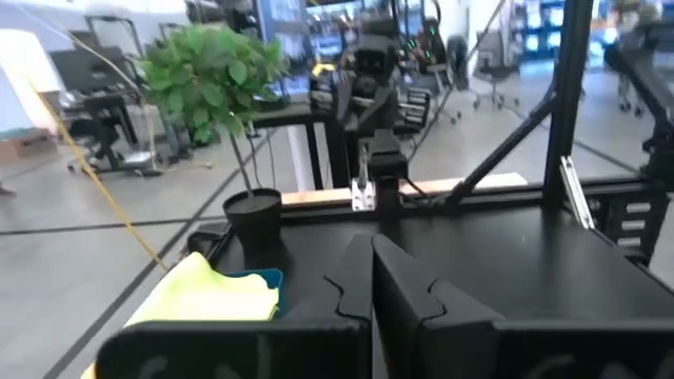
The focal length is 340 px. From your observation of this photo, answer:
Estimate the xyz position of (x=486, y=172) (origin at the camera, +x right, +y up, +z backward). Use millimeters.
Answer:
(316, 45, -734)

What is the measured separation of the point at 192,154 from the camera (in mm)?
4562

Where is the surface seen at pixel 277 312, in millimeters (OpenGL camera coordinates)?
(-81, -156, -444)

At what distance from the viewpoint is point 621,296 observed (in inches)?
18.67

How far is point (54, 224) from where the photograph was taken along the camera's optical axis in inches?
112.67

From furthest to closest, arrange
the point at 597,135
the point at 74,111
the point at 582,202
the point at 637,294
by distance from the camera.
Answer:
the point at 74,111, the point at 597,135, the point at 582,202, the point at 637,294

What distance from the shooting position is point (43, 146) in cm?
441.0

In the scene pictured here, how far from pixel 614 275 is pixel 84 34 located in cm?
532.3

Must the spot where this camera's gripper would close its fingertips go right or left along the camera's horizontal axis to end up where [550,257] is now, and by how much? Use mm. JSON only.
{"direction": "right", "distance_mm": 345}

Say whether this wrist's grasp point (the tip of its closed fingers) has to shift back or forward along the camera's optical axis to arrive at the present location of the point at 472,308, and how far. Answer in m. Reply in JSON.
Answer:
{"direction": "back", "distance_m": 0.048}

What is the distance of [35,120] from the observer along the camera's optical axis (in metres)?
4.249

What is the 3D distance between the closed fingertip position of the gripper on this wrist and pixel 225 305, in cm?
37.1

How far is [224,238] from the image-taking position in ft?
2.401

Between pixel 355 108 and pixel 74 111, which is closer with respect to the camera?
pixel 355 108

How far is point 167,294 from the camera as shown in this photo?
41.5 centimetres

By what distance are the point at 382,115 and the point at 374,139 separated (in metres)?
0.273

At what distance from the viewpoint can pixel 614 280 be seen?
1.652 ft

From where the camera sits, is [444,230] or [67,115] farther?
[67,115]

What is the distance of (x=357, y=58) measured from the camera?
496 millimetres

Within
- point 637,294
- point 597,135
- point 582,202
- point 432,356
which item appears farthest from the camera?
point 597,135

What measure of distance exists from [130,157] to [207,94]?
4.482 meters

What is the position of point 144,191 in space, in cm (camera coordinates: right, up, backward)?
(-197.2, 1.9, -342.9)

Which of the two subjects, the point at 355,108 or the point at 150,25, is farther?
the point at 150,25

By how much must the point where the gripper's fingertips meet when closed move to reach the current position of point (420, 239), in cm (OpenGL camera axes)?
(14.9, -7.2, -55.9)

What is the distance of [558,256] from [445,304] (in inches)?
24.50

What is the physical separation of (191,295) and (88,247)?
2.648m

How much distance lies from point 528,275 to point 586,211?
0.238m
